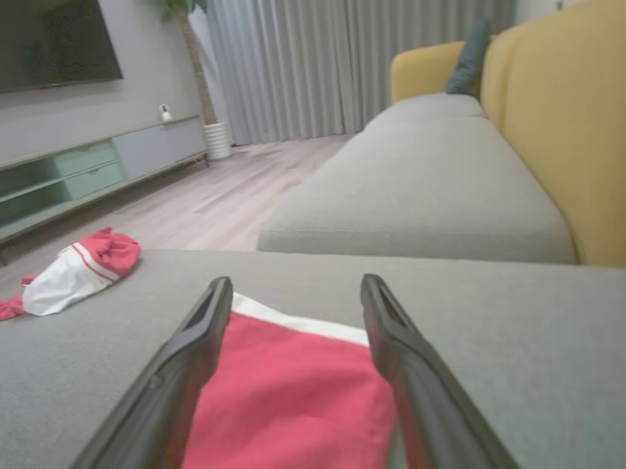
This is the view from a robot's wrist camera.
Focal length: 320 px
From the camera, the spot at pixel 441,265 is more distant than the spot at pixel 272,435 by 0.20 metres.
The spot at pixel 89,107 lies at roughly 2.45 metres from the camera.
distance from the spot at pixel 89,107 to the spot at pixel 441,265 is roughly 3.00 metres
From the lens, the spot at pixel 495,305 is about 0.29 metres away.
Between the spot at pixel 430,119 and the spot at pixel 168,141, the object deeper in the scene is the spot at pixel 168,141.
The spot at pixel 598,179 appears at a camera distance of 0.48 metres.
